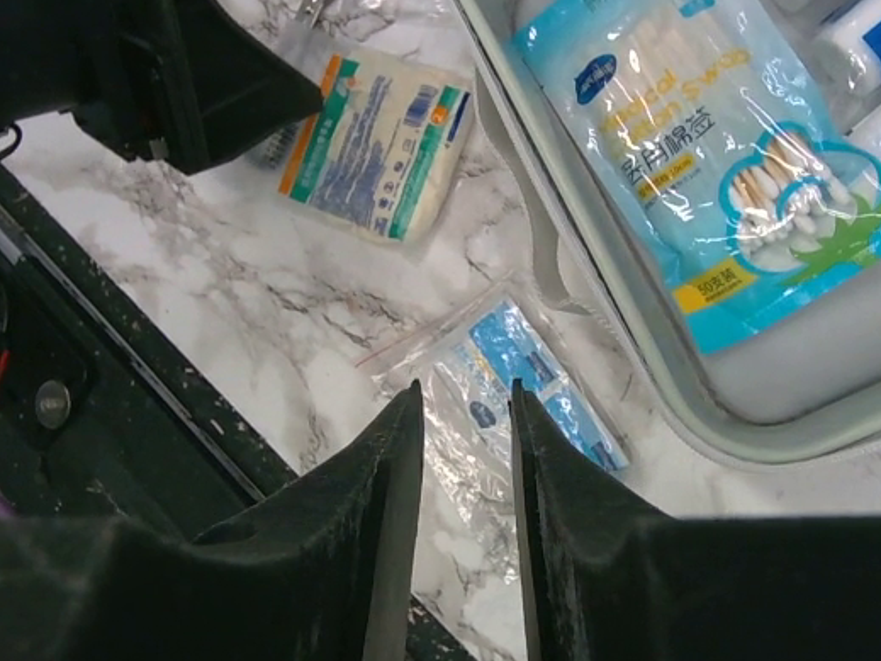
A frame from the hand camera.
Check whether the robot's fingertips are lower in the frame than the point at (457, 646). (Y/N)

N

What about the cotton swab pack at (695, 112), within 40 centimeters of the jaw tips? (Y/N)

Y

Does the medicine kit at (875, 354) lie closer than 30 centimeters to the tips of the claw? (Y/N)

Y

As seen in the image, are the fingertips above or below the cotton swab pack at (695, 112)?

below

